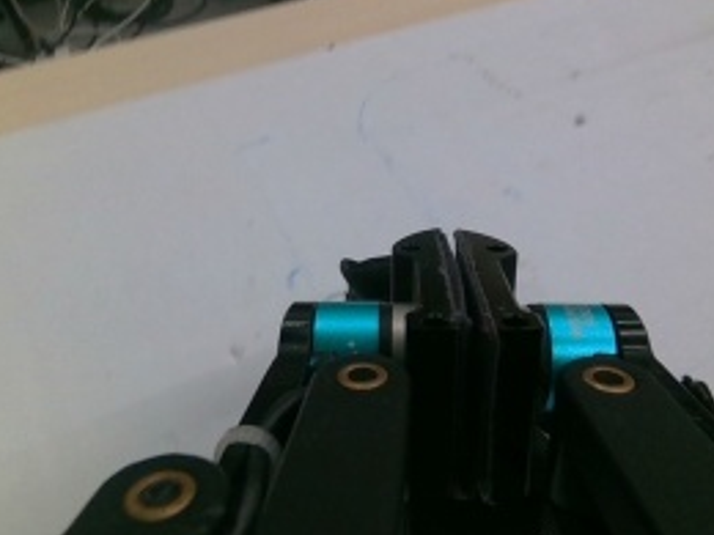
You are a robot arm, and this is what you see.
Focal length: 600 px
- pixel [698, 42] camera depth: 30.1 centimetres
- pixel [416, 124] z-depth: 26.0 centimetres
- d(pixel [50, 193], pixel [64, 204]): 0.8 centimetres
- pixel [429, 116] camera distance: 26.3 centimetres
- lens-to-pixel [215, 270] distance: 21.6 centimetres
- pixel [685, 341] / pixel [698, 42] distance: 18.7 centimetres
- measured distance pixel [215, 270] to pixel [429, 116]: 11.7 centimetres
- pixel [50, 193] vs pixel [685, 341] nearer camera: Pixel [685, 341]
